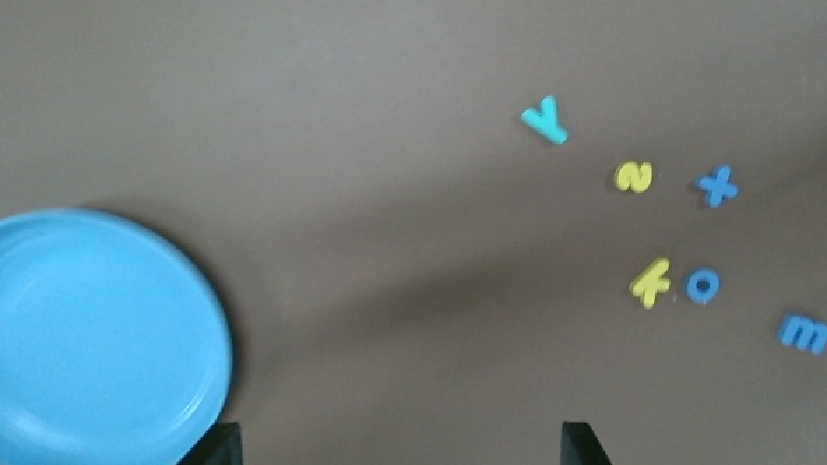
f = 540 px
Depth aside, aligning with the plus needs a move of 8 in right and 3 in up.
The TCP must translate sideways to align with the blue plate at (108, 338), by 9 in left.
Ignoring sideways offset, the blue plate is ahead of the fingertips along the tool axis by 8 in.
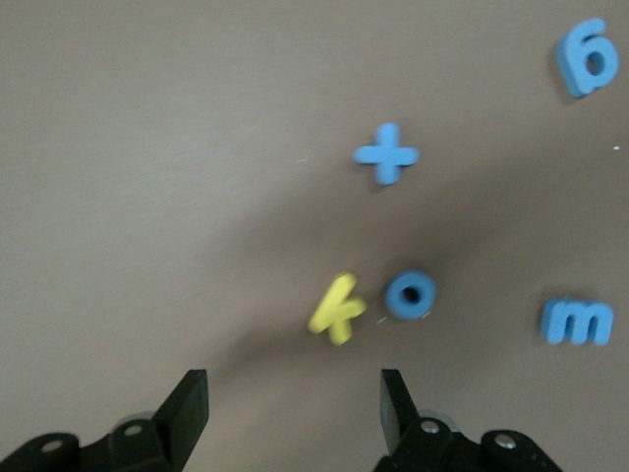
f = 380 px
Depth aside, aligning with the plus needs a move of 2 in right and 4 in up.
